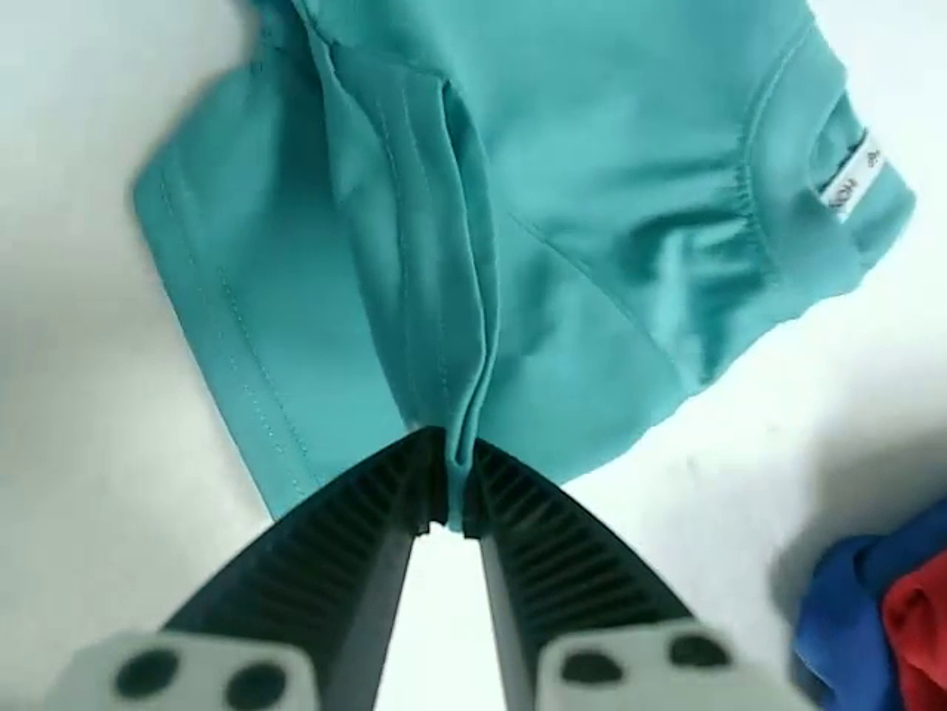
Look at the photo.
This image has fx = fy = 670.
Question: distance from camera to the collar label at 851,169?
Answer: 20.3 cm

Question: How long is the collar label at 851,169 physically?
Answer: 2.4 cm

